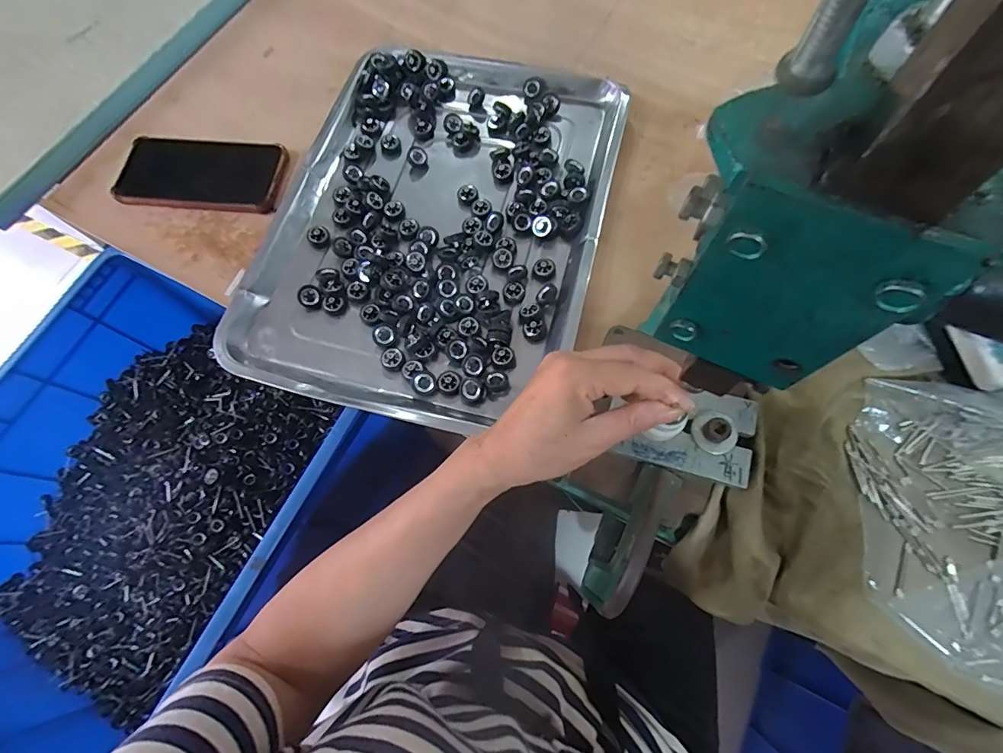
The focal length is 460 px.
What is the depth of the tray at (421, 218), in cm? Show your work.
Edges: (466, 57), (376, 413)
Physical span ≈ 33.7 cm
Apparent span = √((466 − 376)² + (413 − 57)²) = 367 px
Distance from the camera = focal length × physical span / apparent span = 460 × 33.7 / 367 = 42.2 cm
